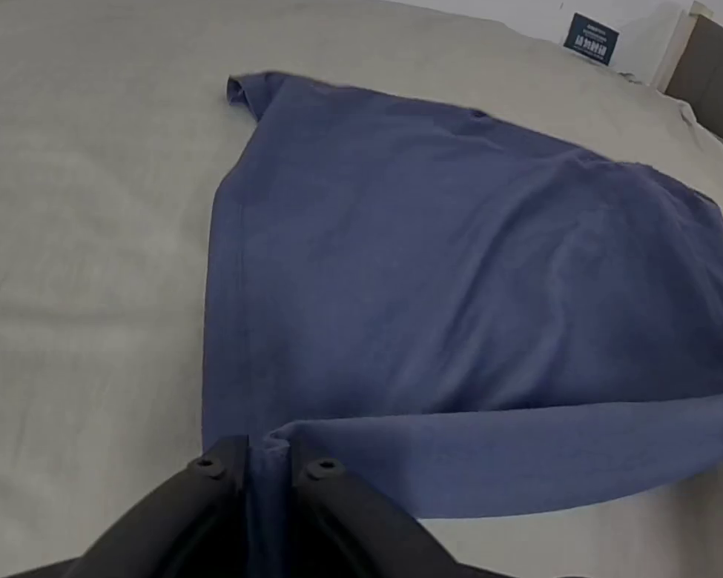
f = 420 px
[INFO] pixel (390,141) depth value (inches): 12
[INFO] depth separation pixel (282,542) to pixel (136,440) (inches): 3
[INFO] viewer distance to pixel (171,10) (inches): 20
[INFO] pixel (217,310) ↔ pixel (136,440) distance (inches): 3
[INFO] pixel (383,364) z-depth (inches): 8
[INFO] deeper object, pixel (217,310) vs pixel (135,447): pixel (217,310)
